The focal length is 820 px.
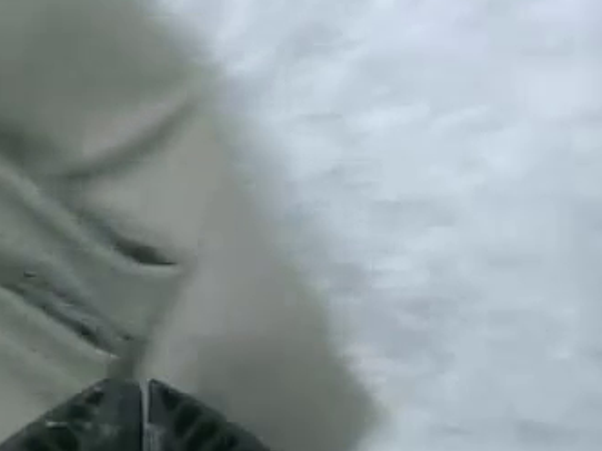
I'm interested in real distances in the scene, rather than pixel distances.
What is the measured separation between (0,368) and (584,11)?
133 mm

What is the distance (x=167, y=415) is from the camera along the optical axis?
0.391 ft

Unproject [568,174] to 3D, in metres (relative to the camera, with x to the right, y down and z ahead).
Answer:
(0.054, -0.010, 0.179)

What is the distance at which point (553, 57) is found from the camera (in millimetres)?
172

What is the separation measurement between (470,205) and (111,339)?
7.8 centimetres

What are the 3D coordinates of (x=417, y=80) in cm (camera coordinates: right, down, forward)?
(2.2, -2.8, 16.7)

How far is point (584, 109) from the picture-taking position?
0.578 ft

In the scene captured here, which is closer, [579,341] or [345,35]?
[345,35]

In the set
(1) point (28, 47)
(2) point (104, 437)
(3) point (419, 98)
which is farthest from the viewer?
(3) point (419, 98)

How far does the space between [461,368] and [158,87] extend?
0.090m

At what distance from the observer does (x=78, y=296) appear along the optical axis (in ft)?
0.510

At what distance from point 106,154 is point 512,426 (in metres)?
0.111

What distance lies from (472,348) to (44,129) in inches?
4.01

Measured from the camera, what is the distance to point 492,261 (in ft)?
0.592

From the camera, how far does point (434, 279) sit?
0.179 meters

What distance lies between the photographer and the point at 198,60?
156 millimetres

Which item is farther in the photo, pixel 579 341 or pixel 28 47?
pixel 579 341

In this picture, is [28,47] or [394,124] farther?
[394,124]

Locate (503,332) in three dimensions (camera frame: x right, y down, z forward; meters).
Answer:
(0.043, 0.023, 0.186)

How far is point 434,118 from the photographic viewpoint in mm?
170

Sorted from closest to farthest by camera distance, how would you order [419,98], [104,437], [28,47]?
[104,437]
[28,47]
[419,98]

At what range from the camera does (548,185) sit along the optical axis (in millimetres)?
179

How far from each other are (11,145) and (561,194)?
11.1 cm
